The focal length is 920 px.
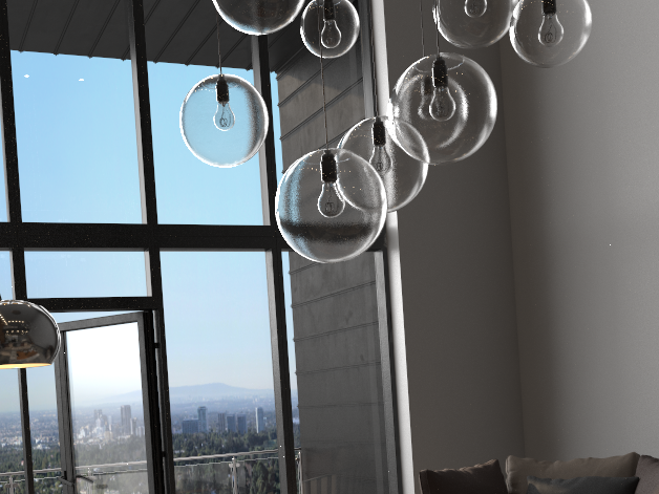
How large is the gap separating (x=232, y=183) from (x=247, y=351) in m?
1.15

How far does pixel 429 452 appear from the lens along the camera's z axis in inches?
251

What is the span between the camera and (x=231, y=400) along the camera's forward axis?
6.09m

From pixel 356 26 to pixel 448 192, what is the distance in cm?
419

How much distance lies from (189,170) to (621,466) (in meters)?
3.31

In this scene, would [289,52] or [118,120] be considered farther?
[289,52]

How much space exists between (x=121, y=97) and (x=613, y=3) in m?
3.14

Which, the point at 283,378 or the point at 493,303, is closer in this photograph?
the point at 283,378

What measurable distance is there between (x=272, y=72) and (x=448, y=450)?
2909 mm

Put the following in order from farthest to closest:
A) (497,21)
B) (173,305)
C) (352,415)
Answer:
(352,415)
(173,305)
(497,21)

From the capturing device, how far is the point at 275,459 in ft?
20.2

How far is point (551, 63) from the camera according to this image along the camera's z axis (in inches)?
91.2

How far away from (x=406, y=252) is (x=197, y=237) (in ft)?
4.88

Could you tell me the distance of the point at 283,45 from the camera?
674 cm

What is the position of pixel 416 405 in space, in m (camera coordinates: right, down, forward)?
(0.61, 1.10, 6.40)

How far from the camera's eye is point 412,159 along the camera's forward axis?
2324 mm

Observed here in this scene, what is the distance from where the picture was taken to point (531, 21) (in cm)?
227

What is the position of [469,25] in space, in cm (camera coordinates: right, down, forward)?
(36, -56, 254)

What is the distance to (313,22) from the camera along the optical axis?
2.67 m

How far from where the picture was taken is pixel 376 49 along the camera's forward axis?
6.91m

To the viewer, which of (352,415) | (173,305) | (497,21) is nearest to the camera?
(497,21)

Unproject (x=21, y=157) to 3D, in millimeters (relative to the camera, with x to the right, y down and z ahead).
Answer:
(-1916, -552, 5787)

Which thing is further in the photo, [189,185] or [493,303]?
[493,303]
